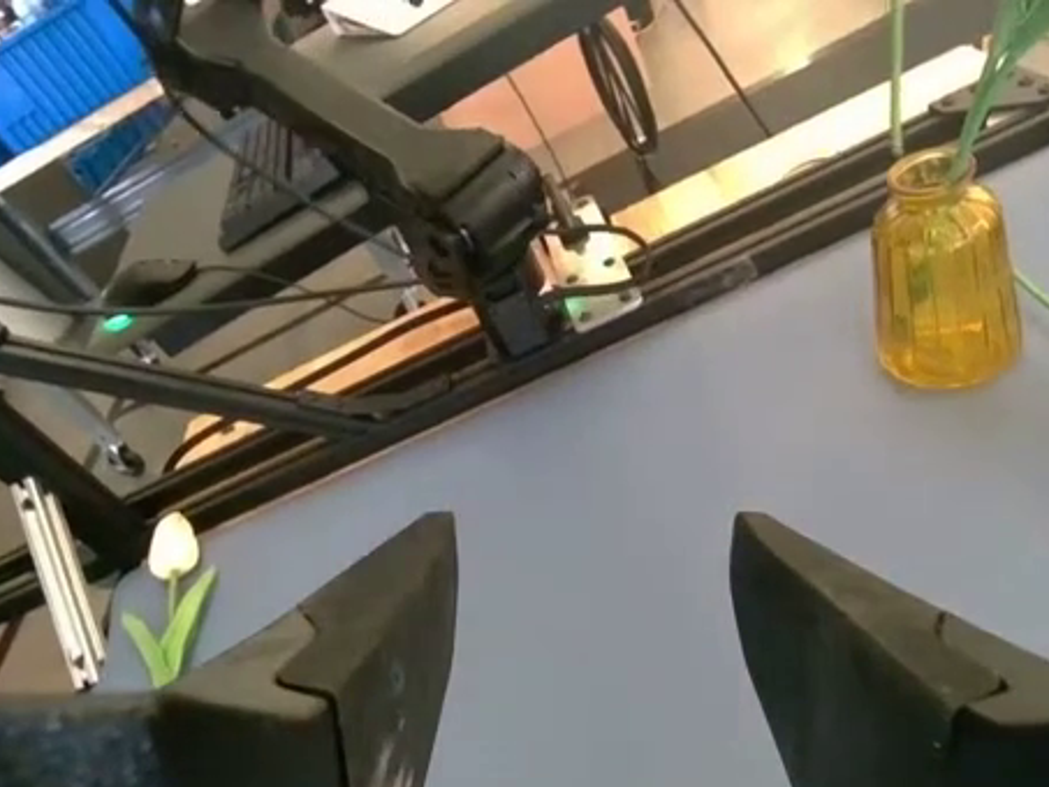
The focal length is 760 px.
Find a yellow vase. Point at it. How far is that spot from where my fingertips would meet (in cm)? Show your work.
Where the fingertips would meet: at (601, 551), depth ≈ 10.9 cm
Yellow vase: at (941, 255), depth ≈ 33.8 cm
Forward = object depth − fingertip depth = 33.8 − 10.9 = 22.9 cm
Right of the fingertips ≈ 17.6 cm
Down from the fingertips ≈ -9.4 cm
Total distance = √(forward² + right² + down²) = √(22.9² + 17.6² + (-9.4)²) = 30.4 cm
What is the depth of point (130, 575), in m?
0.584
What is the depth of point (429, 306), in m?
0.651
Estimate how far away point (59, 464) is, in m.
0.540
